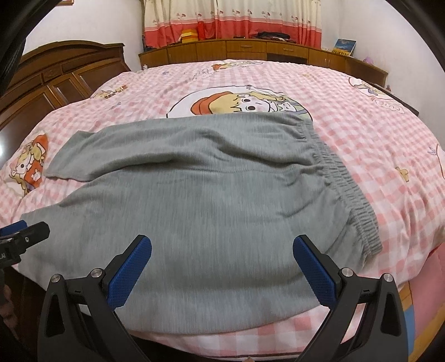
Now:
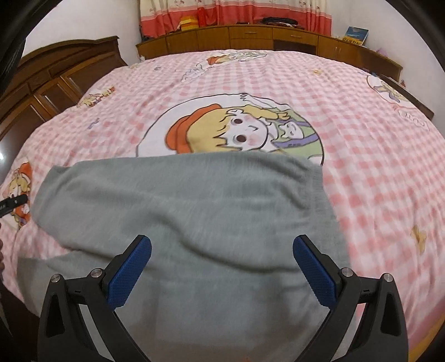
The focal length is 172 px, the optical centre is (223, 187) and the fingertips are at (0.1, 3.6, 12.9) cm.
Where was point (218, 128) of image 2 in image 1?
[232, 103]
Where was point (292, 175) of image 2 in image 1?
[291, 124]
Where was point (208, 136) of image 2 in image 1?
[226, 107]
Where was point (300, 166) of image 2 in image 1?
[296, 118]
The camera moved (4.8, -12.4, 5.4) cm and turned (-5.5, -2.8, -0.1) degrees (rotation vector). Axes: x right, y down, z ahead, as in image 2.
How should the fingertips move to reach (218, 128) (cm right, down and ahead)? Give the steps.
Match in image 1: (232, 103)
Lens distortion: too large to triangulate
Depth by eye: about 28.7 cm
Right of the camera: about -0.8 cm
Down from the camera: about -10.3 cm
From the fingertips = (right, down, depth) - fingertips = (-0.8, -10.3, 28.7) - (0.1, 3.6, 12.9) = (-0.9, -13.9, 15.8) cm
Would the fingertips close on that exact spot? no
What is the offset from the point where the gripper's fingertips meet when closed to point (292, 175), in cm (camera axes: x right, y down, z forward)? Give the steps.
Match in image 1: (291, 124)
Lens distortion: too large to triangulate
Depth by eye: about 20.1 cm
Right of the camera: about 8.7 cm
Down from the camera: about -1.5 cm
From the fingertips = (right, down, depth) - fingertips = (8.7, -1.5, 20.1) - (0.1, 3.6, 12.9) = (8.6, -5.1, 7.2) cm
Would the fingertips close on that exact spot? no
